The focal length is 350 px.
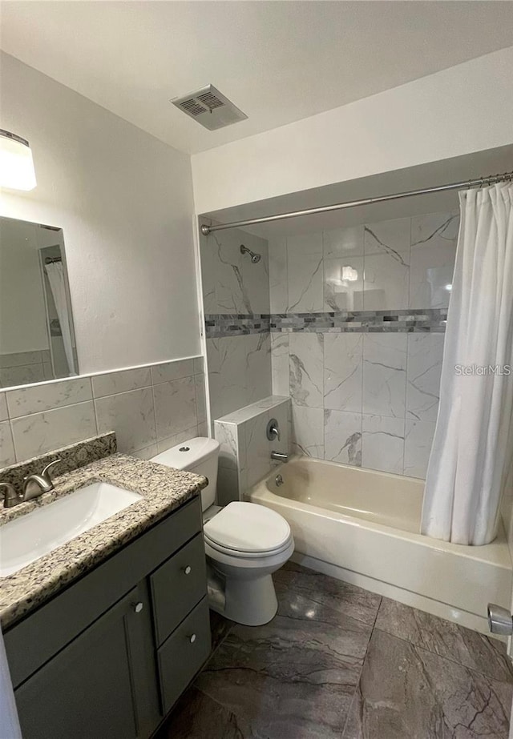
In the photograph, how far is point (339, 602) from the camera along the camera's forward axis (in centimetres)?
179

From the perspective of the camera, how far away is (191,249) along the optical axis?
2006 millimetres

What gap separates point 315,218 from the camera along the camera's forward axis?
7.09 ft

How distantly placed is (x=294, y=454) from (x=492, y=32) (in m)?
2.50

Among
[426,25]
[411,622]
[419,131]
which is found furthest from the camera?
[411,622]

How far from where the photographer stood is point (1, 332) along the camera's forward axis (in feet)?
3.89

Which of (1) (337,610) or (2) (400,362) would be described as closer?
(1) (337,610)

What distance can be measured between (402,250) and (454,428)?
4.03 feet

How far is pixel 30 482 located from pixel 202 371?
109cm

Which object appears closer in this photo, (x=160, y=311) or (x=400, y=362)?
(x=160, y=311)

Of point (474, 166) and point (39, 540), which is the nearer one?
point (39, 540)

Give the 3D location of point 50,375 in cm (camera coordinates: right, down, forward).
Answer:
(-80, 2, 133)

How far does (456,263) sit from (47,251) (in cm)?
170

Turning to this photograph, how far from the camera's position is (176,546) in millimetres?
1158

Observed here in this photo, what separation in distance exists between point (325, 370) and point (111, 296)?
162cm

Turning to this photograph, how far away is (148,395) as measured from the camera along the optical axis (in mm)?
1724

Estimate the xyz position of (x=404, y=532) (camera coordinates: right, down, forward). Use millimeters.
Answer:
(758, 834, 1771)

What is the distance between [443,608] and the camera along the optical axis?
1.67m

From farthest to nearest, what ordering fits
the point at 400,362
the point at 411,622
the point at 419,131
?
1. the point at 400,362
2. the point at 411,622
3. the point at 419,131

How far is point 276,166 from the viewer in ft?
5.57

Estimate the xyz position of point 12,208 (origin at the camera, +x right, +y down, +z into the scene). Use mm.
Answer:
(-845, -558, 1195)

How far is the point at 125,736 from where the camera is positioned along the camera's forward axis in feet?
3.35

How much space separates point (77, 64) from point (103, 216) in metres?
0.50
